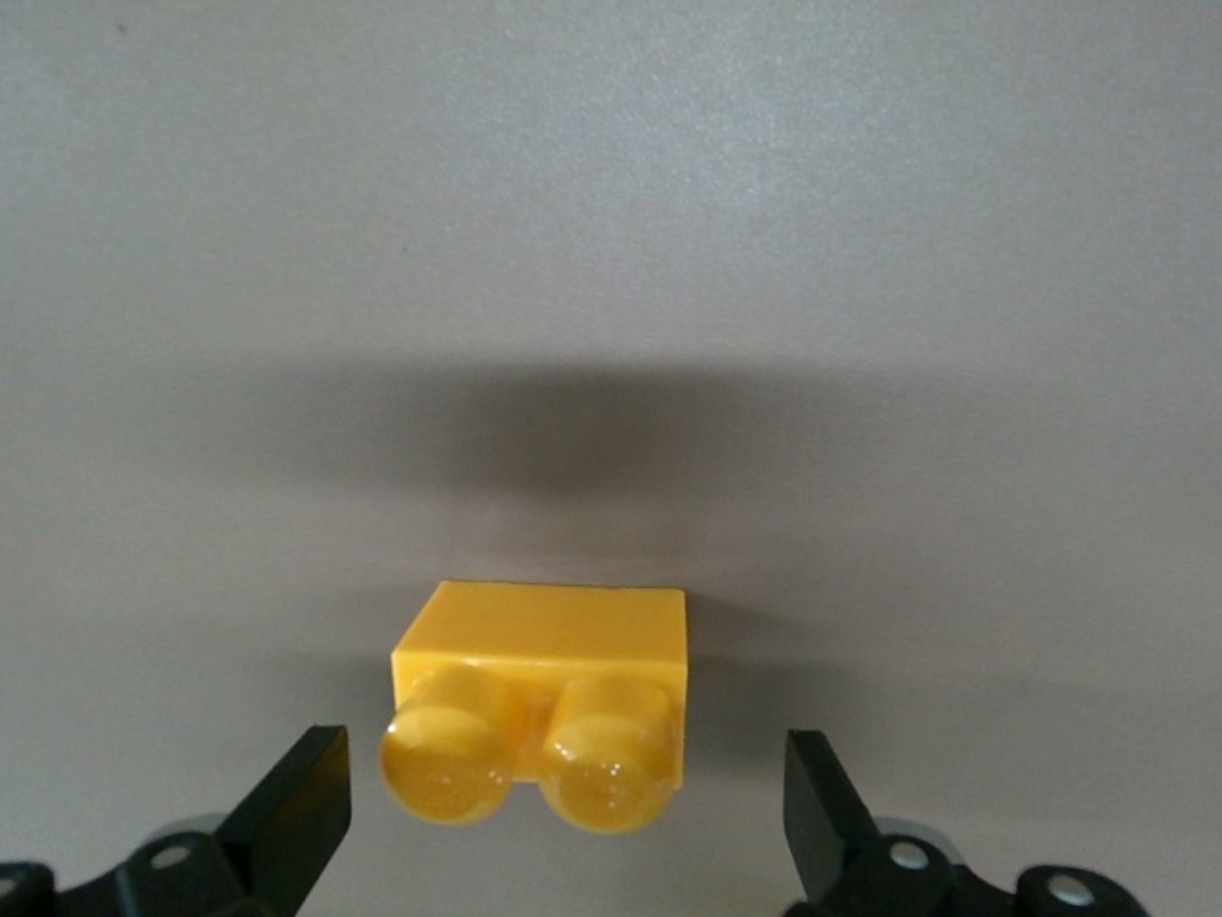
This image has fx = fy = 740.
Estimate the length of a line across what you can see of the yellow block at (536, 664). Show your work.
Actual span ~ 4.7 cm
Endpoints: (532, 779), (539, 585)
Apparent span = sqrt((539 - 532)**2 + (779 - 585)**2) = 194 px
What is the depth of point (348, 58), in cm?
15.8
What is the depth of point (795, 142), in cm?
15.8
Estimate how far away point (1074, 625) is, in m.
0.186
